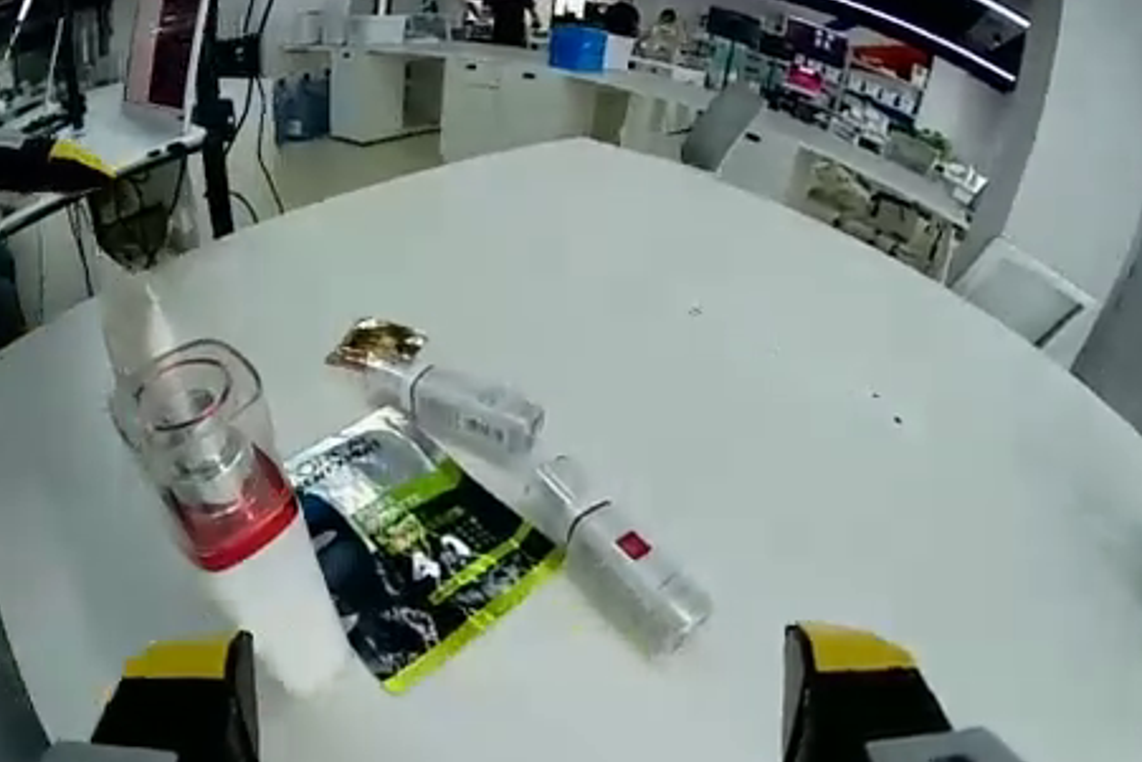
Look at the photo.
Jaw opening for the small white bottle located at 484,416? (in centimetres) Best guess: 4.2 centimetres.
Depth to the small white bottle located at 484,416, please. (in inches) About 12.7 inches.
